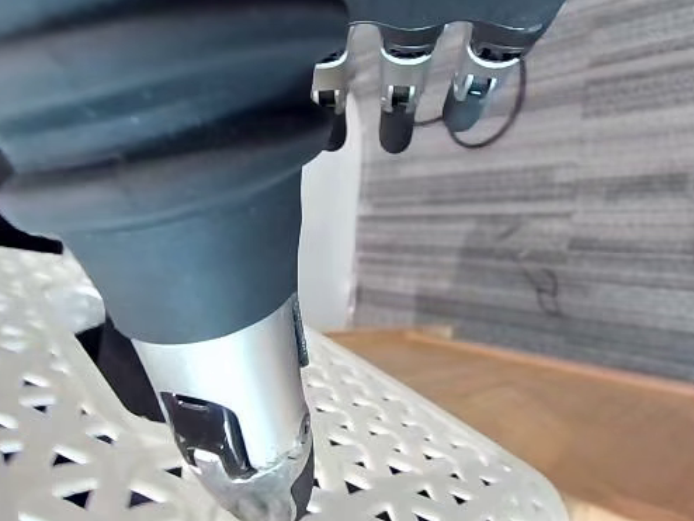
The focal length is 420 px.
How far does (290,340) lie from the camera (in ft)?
0.23

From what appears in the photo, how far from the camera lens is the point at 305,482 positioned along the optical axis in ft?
0.27

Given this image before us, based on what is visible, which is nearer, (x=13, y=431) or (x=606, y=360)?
(x=13, y=431)

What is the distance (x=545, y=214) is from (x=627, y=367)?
0.669 feet

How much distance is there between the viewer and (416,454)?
0.16 metres

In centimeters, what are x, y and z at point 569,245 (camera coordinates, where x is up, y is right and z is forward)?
(2.0, 28.1, 55.5)

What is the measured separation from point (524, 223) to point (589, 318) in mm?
144

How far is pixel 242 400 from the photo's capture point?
66mm

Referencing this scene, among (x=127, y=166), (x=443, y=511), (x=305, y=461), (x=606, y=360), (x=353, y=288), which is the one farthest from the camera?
(x=353, y=288)

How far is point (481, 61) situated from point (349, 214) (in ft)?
2.05

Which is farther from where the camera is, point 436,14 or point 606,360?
point 606,360

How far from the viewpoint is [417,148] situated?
0.72 m

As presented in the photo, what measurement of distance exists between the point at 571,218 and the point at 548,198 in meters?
0.04

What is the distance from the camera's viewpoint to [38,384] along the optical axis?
127 mm

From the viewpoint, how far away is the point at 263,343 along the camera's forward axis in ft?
0.21

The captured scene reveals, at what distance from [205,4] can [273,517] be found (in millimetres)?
84

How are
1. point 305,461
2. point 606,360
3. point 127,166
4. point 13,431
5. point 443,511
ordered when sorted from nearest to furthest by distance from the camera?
1. point 127,166
2. point 305,461
3. point 13,431
4. point 443,511
5. point 606,360

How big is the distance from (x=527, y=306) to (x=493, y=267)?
0.231 ft

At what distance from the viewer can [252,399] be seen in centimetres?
6.7

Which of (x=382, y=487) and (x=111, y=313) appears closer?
(x=111, y=313)

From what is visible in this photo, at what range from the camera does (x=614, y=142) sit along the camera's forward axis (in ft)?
1.74

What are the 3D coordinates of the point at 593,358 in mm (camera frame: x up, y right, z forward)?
(-117, 293, 529)

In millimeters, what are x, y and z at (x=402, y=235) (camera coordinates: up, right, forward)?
(44, 94, 732)
